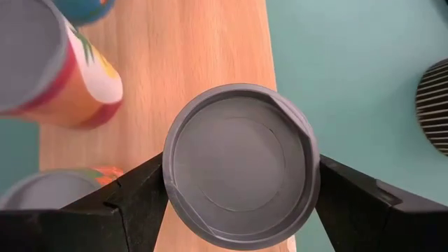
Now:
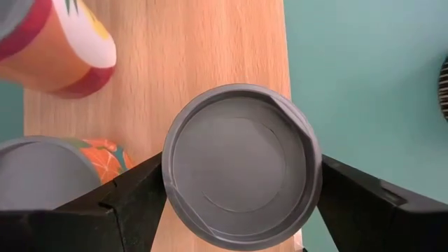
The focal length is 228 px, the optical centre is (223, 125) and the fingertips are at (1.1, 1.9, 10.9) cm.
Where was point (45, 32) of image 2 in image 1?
[69, 84]
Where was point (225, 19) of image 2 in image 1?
[219, 55]
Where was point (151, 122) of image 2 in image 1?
[155, 148]
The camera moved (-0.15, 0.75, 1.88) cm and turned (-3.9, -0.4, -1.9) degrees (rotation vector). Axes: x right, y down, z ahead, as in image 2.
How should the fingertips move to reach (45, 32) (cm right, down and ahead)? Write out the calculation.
In image 1: (69, 84)
Lens distortion: small
Without the rotation = (69, 84) rotated by (3.9, 0.4, 1.9) degrees = (71, 63)
Shift in y = 63 - 32 = 31 px
Pixels from centre = 63 - 125 = -62 px
Depth = (focal length · move down - pixels from centre · move ahead) / shift = (228 · 0.75 - (-62) · 1.88) / 31 = (171 - (-116.56)) / 31 = 287.56 / 31 = 9.3 cm
Right of the camera = (x - centre x) · depth / focal length = (45 - 223) · 9.3 / 228 = -7.3 cm
Down from the camera = (y - centre y) · depth / focal length = (32 - 125) · 9.3 / 228 = -3.8 cm
Offset = (right, down, depth) - fingertips = (-7.3, -3.8, 9.3) - (1.1, 1.9, 10.9) = (-8.4, -5.7, -1.6) cm
If I closed now, would that point be between the fingertips? no
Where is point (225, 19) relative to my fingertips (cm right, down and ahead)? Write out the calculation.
In image 1: (219, 55)
Lens distortion: small
Without the rotation = (219, 55) rotated by (3.9, 0.4, 1.9) degrees = (223, 38)
Shift in y = 38 - 19 = 19 px
Pixels from centre = 38 - 125 = -87 px
Depth = (focal length · move down - pixels from centre · move ahead) / shift = (228 · 0.75 - (-87) · 1.88) / 19 = (171 - (-163.56)) / 19 = 334.56 / 19 = 17.6 cm
Right of the camera = (x - centre x) · depth / focal length = (225 - 223) · 17.6 / 228 = 0.2 cm
Down from the camera = (y - centre y) · depth / focal length = (19 - 125) · 17.6 / 228 = -8.2 cm
Offset = (right, down, depth) - fingertips = (0.2, -8.2, 17.6) - (1.1, 1.9, 10.9) = (-0.9, -10.1, 6.7) cm
If I closed now, would that point be between the fingertips? no
